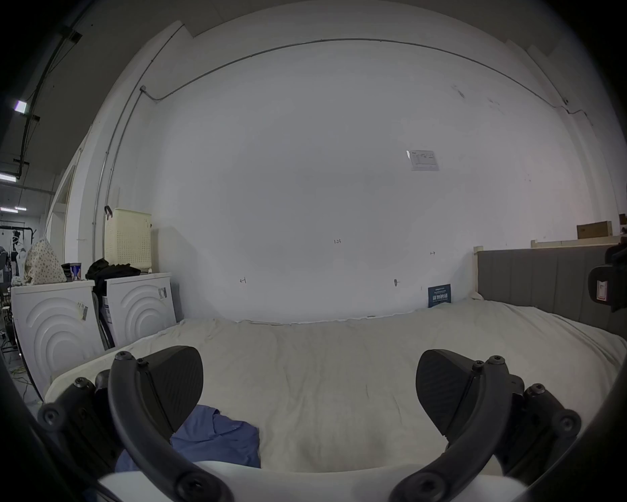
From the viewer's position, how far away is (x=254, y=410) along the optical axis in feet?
1.130

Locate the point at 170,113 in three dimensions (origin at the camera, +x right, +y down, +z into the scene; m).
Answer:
(-1.616, -1.574, 1.401)

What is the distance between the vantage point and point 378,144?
1.132 meters

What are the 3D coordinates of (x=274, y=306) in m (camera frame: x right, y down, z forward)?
(-0.253, 0.359, 1.180)

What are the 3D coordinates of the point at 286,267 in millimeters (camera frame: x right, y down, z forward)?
(-167, 100, 1180)

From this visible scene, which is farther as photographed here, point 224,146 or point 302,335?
point 224,146

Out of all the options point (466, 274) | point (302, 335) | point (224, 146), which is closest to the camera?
point (302, 335)

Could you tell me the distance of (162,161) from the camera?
1.368m

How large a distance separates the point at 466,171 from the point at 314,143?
113.6 centimetres

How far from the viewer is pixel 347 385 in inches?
17.17

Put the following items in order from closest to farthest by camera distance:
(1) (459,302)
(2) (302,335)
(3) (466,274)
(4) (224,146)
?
(2) (302,335), (1) (459,302), (3) (466,274), (4) (224,146)

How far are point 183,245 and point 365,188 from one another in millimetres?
1408

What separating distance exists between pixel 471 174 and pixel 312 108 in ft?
4.239

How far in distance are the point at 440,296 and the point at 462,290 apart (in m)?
0.192

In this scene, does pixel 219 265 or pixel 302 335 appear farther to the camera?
pixel 219 265

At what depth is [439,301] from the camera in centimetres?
104.7

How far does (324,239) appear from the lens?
1.158 m

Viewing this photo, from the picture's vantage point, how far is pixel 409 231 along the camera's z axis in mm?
1099

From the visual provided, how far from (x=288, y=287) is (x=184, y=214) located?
1.027 m

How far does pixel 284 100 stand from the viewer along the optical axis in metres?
1.211

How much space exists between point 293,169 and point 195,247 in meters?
0.924

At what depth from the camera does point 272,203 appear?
1203 mm
